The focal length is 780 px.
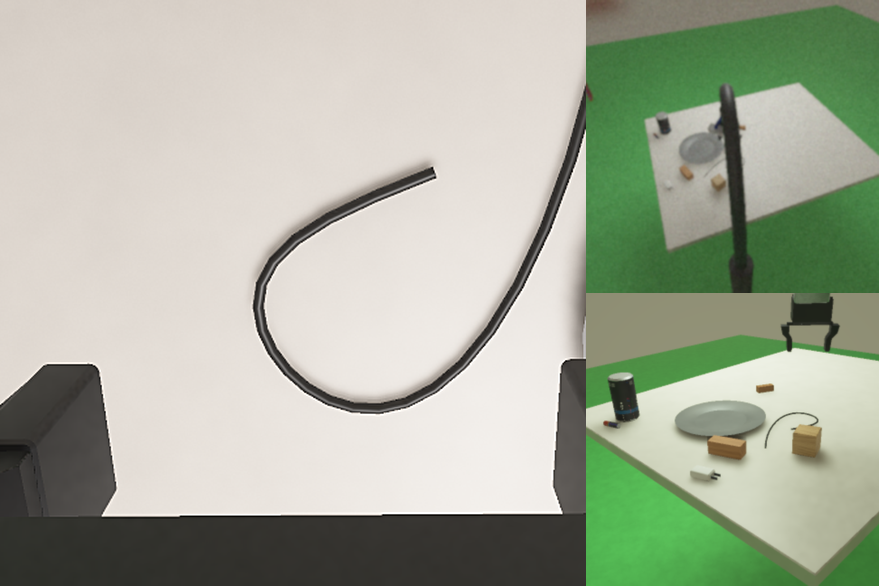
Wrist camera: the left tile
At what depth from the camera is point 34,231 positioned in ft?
1.09

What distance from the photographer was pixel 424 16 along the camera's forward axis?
0.28m

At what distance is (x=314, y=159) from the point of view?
1.013ft

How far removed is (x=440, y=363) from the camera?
0.34m

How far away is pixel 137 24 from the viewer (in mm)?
297

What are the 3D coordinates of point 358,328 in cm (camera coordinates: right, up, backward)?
(2.8, -1.5, -33.3)

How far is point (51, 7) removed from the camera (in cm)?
29.8

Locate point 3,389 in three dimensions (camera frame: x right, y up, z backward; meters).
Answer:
(-0.126, -0.042, -0.360)

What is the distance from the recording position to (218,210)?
1.050ft

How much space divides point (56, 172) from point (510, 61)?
0.18m

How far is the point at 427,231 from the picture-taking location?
1.032ft

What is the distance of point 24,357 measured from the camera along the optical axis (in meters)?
0.35

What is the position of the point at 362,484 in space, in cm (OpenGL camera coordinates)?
(3.2, -8.9, -36.2)
